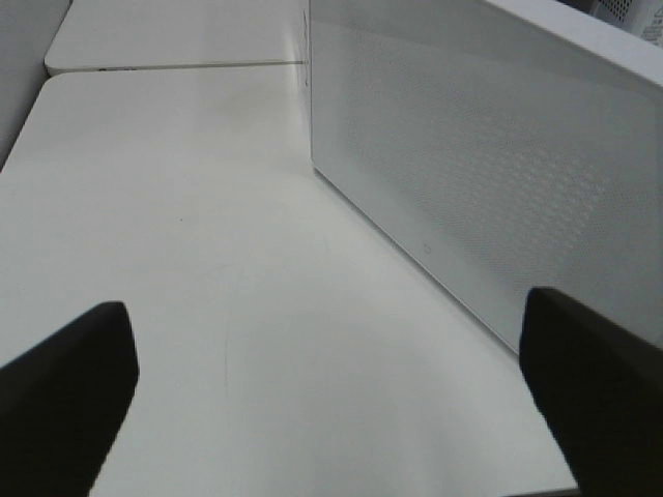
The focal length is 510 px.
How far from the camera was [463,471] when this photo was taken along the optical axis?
13.47 inches

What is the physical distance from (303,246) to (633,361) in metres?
0.405

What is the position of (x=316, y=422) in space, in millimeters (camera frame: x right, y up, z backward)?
(-9, -140, -364)

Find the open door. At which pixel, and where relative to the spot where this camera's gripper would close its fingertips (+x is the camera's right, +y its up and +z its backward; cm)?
(487, 175), offset (10.6, 6.6, -22.5)

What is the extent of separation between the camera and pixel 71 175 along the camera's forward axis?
558 mm

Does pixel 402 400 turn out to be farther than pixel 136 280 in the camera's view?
No

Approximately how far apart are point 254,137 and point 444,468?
41.1 centimetres

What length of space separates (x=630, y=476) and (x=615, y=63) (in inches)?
8.64

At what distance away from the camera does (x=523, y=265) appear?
0.351 metres

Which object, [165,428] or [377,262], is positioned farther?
[377,262]

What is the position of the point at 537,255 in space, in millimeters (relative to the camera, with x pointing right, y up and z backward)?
(136, -19, -337)

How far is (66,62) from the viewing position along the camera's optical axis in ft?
2.387

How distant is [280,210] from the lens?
518 mm

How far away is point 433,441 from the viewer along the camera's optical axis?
0.356 m

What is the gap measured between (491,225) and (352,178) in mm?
171

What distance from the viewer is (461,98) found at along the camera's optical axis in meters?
0.337

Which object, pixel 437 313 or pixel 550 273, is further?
pixel 437 313

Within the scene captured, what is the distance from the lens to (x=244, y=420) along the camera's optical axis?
0.365 m
